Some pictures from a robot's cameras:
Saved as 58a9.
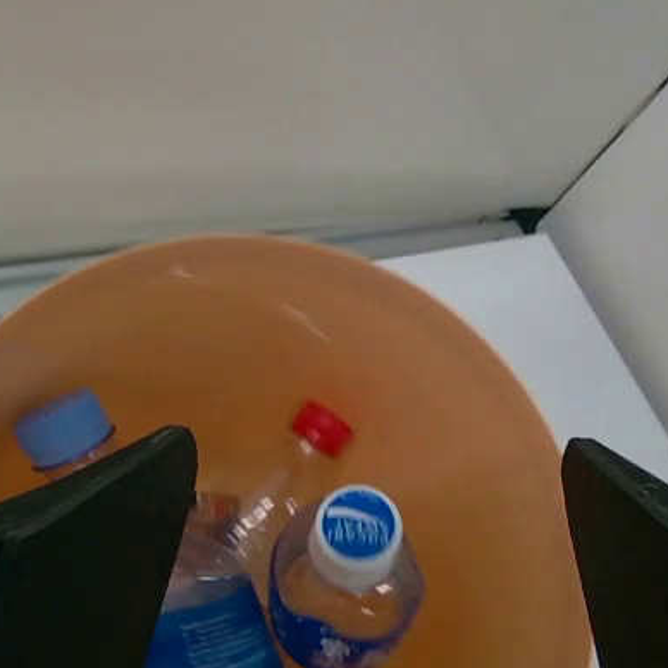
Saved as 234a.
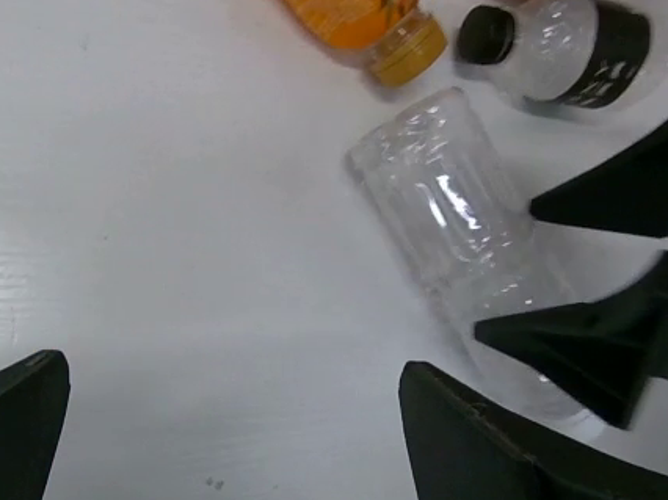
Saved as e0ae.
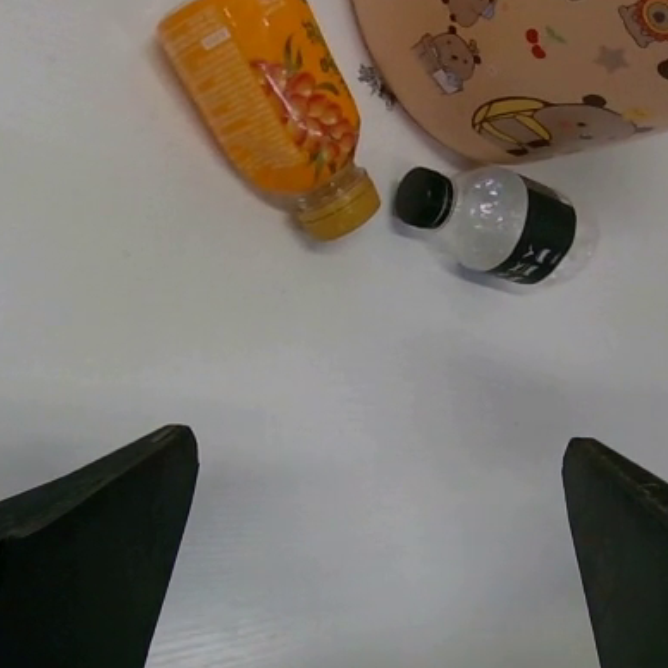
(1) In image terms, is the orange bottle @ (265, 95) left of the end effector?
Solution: Yes.
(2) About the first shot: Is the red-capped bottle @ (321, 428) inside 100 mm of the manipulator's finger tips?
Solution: No.
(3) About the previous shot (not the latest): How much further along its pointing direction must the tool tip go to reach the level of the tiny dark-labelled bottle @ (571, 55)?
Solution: 250 mm.
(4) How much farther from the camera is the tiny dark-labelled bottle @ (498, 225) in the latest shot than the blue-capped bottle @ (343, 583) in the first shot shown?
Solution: 96 mm.
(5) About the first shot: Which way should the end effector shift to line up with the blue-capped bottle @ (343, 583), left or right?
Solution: Left.
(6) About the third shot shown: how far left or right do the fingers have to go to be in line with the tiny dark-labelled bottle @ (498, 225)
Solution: 58 mm right.
